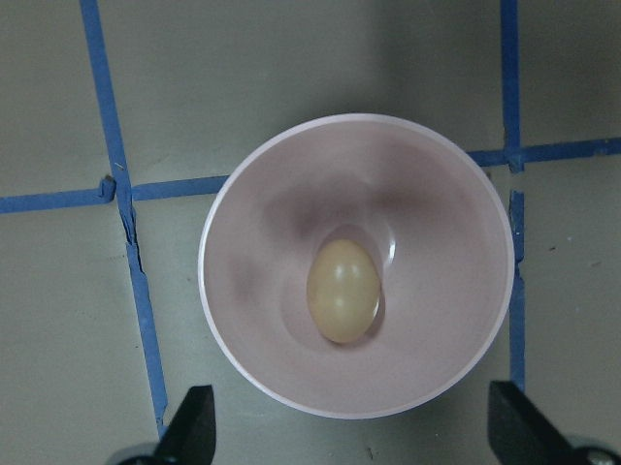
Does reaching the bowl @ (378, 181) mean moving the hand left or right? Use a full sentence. To reach the bowl @ (378, 181), the hand has to go right.
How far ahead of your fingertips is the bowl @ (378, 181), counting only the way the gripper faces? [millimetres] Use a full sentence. Along the gripper's pointing direction, the bowl @ (378, 181) lies ahead of the fingertips by 109 mm.
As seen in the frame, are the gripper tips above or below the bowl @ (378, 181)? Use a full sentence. The gripper tips appear below the bowl @ (378, 181) in the frame.
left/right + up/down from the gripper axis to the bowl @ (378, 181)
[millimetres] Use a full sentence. The in-plane displacement from the gripper axis to the bowl @ (378, 181) amounts to 26 mm to the right and 77 mm up.
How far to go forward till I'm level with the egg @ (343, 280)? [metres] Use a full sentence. The remaining forward travel before the fingers are even with the egg @ (343, 280) is 0.090 m.
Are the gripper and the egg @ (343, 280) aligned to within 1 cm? No
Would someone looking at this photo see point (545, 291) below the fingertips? No.
